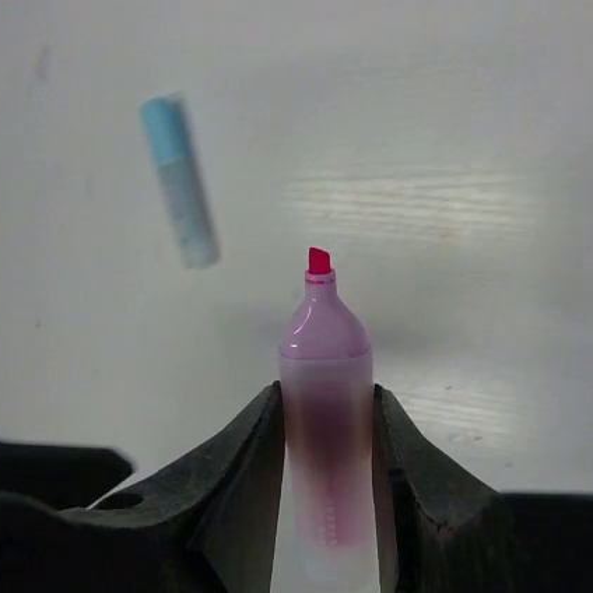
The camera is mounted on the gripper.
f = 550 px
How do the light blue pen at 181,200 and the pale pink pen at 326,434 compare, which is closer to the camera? pale pink pen
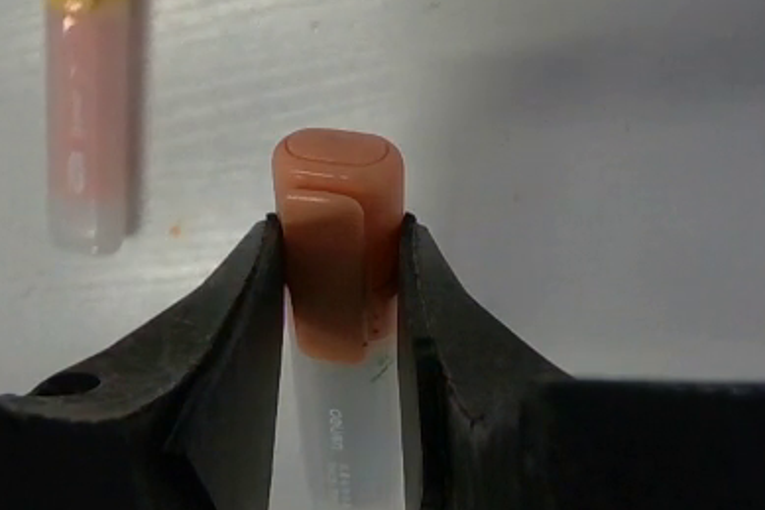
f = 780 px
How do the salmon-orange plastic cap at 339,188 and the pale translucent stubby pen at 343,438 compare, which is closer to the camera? salmon-orange plastic cap
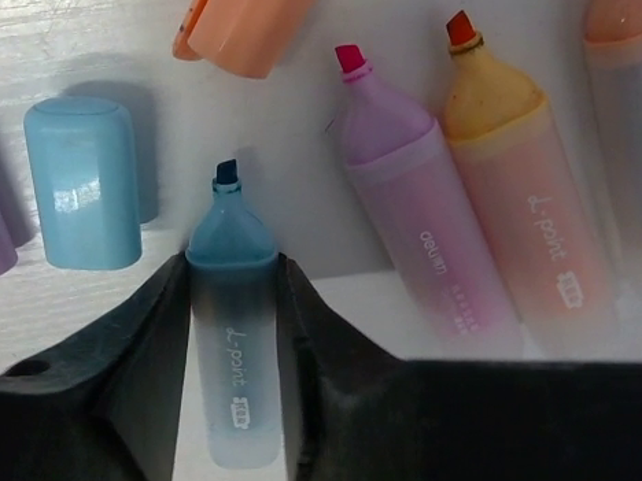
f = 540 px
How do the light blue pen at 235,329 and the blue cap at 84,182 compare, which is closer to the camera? blue cap
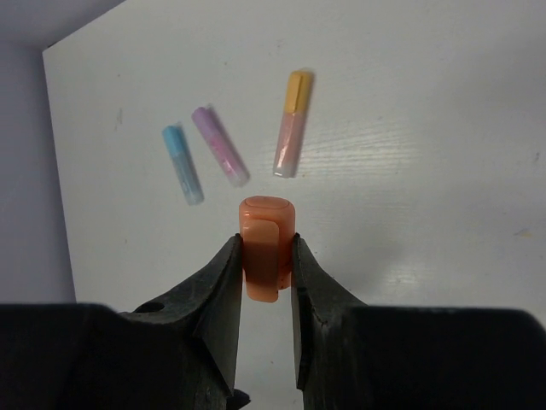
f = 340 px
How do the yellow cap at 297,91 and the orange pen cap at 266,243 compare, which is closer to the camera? orange pen cap
